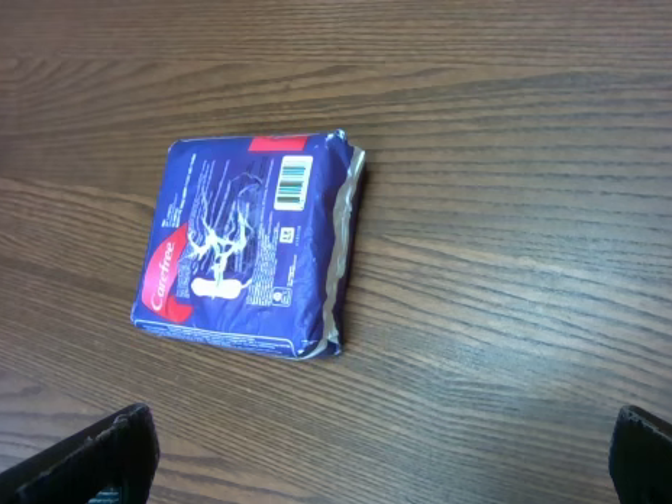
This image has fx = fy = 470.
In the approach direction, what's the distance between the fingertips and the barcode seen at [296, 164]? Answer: about 193 millimetres
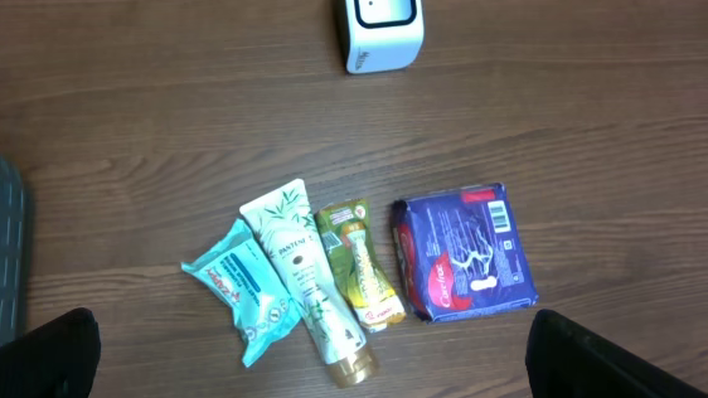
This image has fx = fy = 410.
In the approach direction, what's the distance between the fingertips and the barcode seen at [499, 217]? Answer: about 301 millimetres
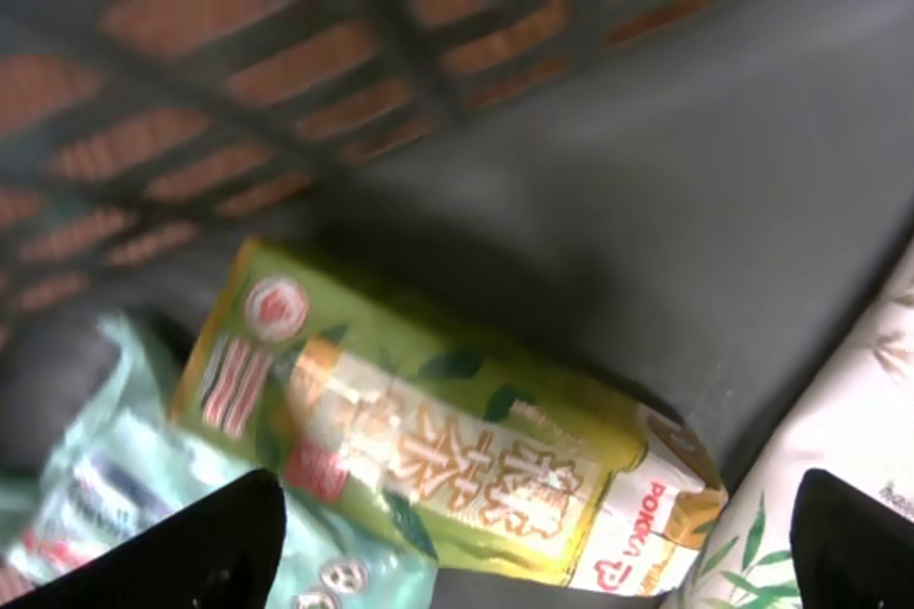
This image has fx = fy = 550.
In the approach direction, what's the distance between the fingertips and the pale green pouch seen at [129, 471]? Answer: about 47 millimetres
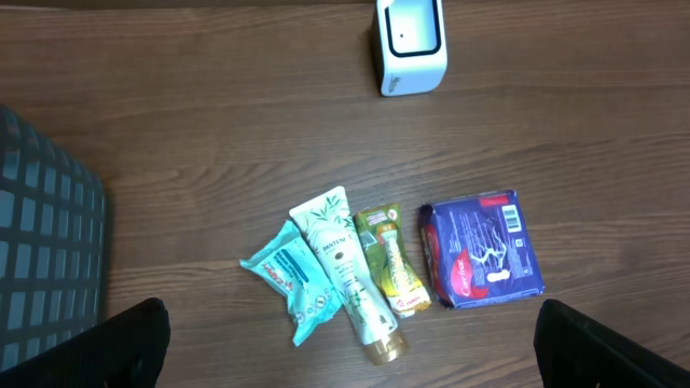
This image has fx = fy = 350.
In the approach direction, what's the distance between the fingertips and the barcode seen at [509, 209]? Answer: about 310 millimetres
